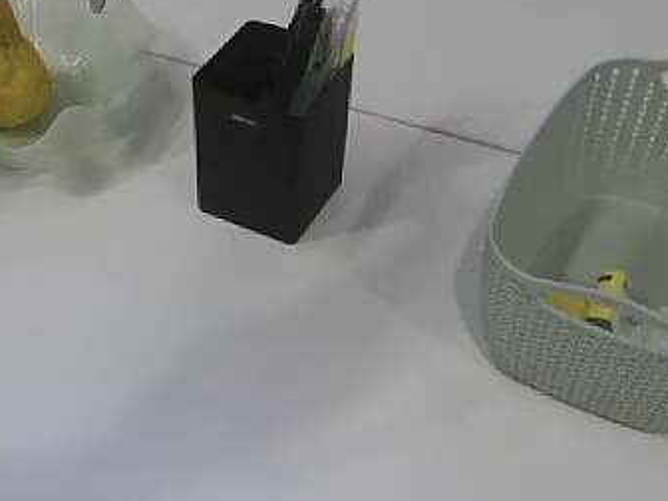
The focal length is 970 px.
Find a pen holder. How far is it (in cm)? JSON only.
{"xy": [271, 166], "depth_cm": 58.7}
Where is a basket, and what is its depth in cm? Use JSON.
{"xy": [655, 181], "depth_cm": 62.0}
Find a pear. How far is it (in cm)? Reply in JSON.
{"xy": [0, 72], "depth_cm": 67.6}
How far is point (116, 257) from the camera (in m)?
0.63
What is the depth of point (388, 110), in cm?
71.3
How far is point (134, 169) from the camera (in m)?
0.69
